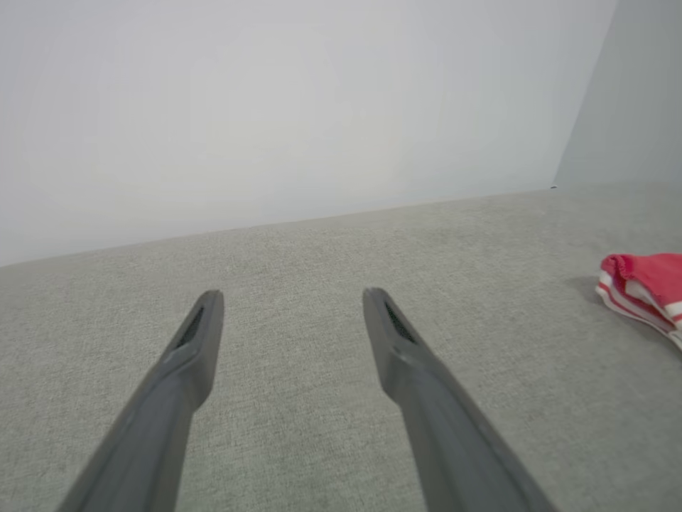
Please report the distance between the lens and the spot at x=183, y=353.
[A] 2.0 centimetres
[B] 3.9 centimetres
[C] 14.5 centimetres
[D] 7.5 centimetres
D
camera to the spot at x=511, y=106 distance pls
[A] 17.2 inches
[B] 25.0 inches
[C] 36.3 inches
B
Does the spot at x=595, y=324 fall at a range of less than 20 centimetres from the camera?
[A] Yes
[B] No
B
